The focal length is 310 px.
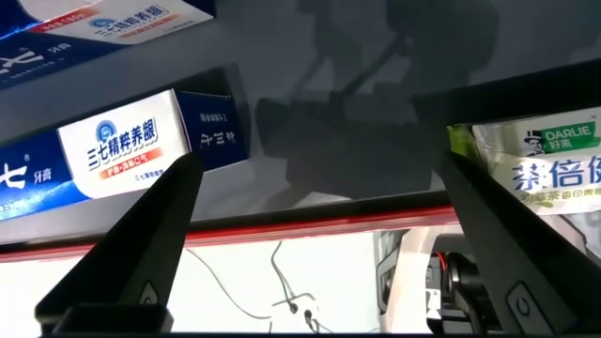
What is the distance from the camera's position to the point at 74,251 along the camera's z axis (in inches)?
9.60

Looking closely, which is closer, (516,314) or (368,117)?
(516,314)

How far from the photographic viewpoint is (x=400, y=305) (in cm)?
84.7

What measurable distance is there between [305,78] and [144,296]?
0.135m

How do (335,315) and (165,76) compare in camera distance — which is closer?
(165,76)

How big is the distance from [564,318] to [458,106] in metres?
0.114

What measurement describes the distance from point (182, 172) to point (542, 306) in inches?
4.58

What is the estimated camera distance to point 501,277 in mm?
89

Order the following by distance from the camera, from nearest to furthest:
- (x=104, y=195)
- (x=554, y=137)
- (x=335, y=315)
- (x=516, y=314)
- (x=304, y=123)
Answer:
(x=516, y=314), (x=554, y=137), (x=104, y=195), (x=304, y=123), (x=335, y=315)

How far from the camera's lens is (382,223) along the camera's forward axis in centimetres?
17.9

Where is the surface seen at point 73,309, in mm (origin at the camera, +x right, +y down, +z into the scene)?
(-49, 29, 65)

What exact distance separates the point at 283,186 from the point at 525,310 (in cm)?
13.2

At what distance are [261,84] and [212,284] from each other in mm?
1210

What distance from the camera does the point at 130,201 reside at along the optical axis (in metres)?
0.221

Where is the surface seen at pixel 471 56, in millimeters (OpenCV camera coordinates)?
(83, -59, 151)

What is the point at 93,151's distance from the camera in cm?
14.7

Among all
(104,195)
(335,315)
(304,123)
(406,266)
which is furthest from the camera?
(335,315)

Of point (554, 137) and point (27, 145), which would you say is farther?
point (27, 145)

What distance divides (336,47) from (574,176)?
12.1cm

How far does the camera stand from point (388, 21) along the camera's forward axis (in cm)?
15.9

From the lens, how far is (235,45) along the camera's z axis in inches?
7.22

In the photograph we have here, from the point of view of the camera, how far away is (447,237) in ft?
2.550

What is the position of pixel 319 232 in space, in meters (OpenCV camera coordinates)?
(0.010, 0.035, 0.190)
